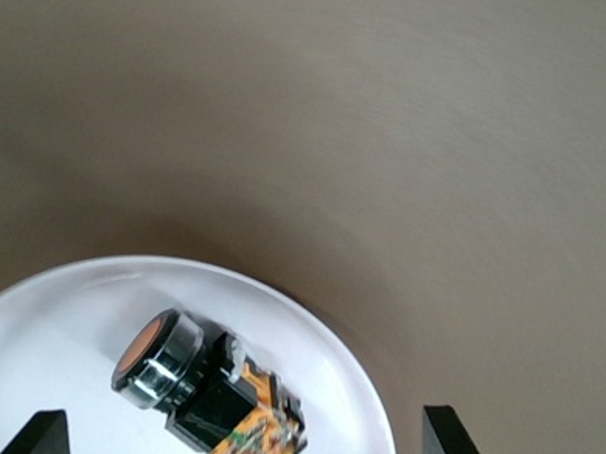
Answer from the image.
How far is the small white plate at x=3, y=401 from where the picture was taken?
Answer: 23.2 centimeters
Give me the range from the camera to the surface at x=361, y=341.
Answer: 23.9 centimeters
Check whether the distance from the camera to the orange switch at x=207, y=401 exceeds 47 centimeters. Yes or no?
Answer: No
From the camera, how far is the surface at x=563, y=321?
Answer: 24.1 centimeters
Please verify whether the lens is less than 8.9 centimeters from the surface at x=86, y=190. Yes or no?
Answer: No
